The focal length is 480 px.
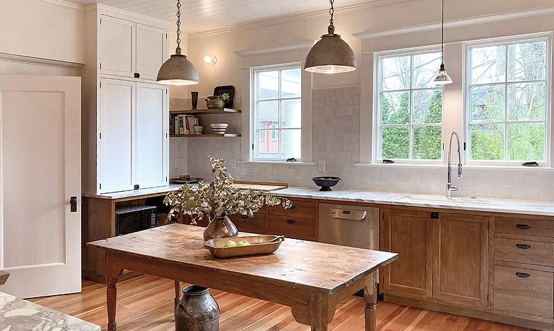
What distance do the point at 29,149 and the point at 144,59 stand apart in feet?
5.09

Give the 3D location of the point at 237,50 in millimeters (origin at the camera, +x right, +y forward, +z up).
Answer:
(-480, 5754, 1389)

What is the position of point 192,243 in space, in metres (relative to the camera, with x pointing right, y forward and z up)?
(-0.52, 2.98, -0.49)

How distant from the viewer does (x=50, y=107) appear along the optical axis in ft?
14.3

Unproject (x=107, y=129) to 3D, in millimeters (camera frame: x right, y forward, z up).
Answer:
(-1716, 4844, 369)

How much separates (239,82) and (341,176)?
5.72ft

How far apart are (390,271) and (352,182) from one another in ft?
3.75

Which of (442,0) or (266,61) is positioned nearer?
(442,0)

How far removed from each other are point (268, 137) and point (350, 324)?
260cm

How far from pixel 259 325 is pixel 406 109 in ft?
8.23

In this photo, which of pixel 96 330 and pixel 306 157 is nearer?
pixel 96 330

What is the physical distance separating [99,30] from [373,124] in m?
2.90

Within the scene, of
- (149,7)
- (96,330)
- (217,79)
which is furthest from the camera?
(217,79)

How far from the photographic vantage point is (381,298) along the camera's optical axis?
427cm

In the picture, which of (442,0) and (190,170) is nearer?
(442,0)

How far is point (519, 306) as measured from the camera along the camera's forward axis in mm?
3559

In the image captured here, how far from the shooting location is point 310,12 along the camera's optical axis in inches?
202

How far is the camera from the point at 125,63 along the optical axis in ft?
16.4

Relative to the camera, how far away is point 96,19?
472 centimetres

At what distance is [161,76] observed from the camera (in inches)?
122

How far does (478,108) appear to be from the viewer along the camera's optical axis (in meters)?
4.37

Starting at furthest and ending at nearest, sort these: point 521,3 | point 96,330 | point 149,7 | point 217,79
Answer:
point 217,79 > point 149,7 > point 521,3 > point 96,330

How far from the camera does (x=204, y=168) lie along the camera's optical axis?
609 centimetres
